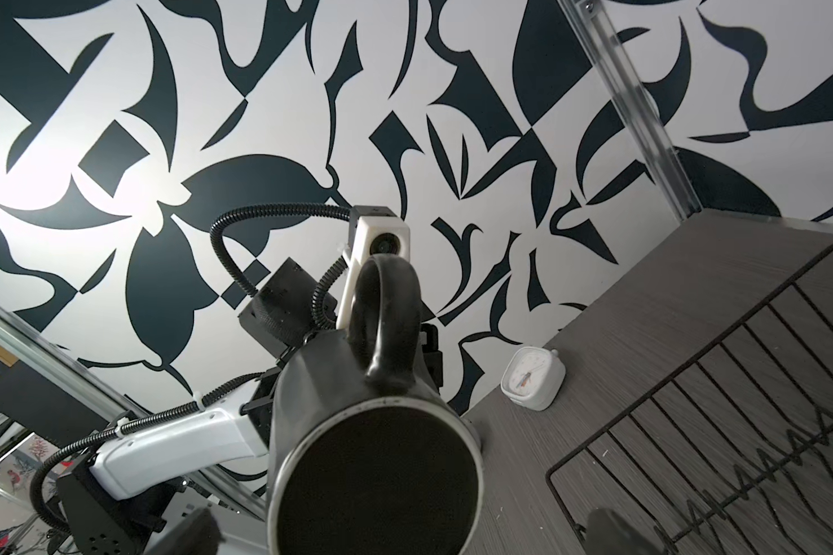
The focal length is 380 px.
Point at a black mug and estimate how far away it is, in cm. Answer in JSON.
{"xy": [377, 466], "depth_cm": 13.1}
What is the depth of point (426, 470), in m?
0.136
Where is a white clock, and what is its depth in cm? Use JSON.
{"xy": [534, 372], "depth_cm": 61.6}
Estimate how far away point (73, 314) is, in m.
0.668
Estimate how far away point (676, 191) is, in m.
0.681
